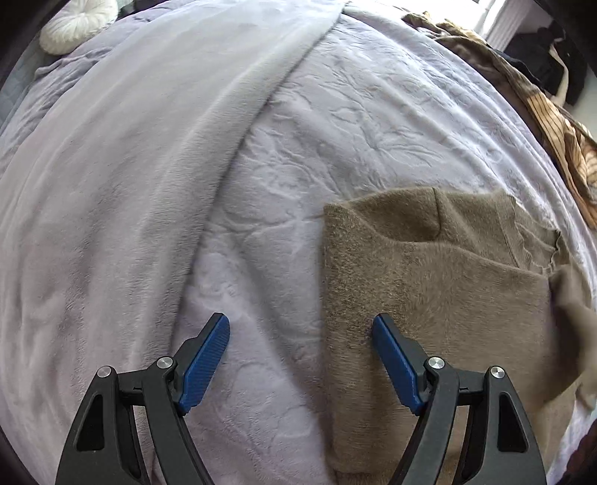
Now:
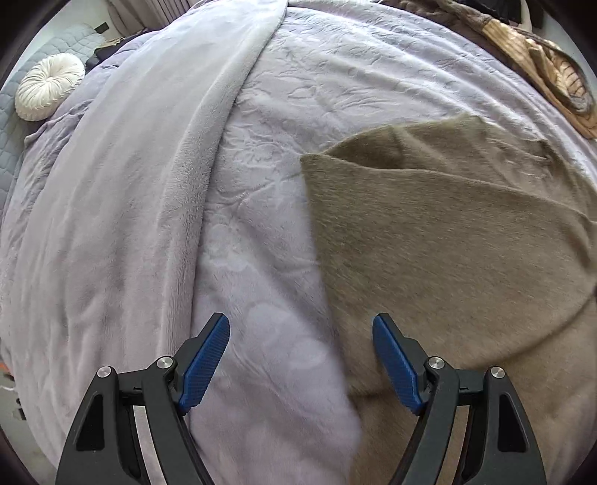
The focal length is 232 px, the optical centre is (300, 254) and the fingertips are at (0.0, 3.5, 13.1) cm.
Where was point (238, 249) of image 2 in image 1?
[234, 291]
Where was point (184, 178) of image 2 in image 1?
[187, 184]
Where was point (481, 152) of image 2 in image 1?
[506, 237]
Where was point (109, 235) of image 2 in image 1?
[83, 221]
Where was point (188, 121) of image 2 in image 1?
[206, 107]
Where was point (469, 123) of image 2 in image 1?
[503, 204]
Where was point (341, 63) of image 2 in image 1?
[393, 94]
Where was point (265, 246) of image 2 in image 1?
[269, 298]
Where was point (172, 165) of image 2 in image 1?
[175, 160]
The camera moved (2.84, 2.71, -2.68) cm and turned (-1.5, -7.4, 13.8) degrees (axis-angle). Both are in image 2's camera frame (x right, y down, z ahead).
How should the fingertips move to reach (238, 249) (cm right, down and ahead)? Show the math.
In image 1: (234, 291)
Lens distortion: small
Without the rotation = (234, 291) rotated by (1.5, 7.4, -13.8) degrees = (275, 295)
Parallax in y = 295 - 249 = 46 px
Pixels from centre = 295 - 254 = 41 px
Depth = (focal length * move down - pixels from centre * move ahead) / parallax = (232 * 2.71 - 41 * (-2.68)) / 46 = (628.72 - (-109.88)) / 46 = 738.6 / 46 = 16.1 cm
Right of the camera = (x - centre x) * depth / focal length = (238 - 300) * 16.1 / 232 = -4.3 cm
Down from the camera = (y - centre y) * depth / focal length = (249 - 254) * 16.1 / 232 = -0.3 cm
Offset = (right, down, depth) - fingertips = (-4.3, -0.3, 16.1) - (0.0, 3.5, 13.1) = (-4.3, -3.8, 3.0) cm
Between the fingers? no
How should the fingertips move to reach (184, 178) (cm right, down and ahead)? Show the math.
In image 1: (187, 184)
Lens distortion: too large to triangulate
Depth by eye ~ 16.4 cm
Right of the camera ~ -9.3 cm
Down from the camera ~ -6.1 cm
Offset = (right, down, depth) - fingertips = (-9.3, -6.1, 16.4) - (0.0, 3.5, 13.1) = (-9.3, -9.6, 3.3) cm
Between the fingers? no
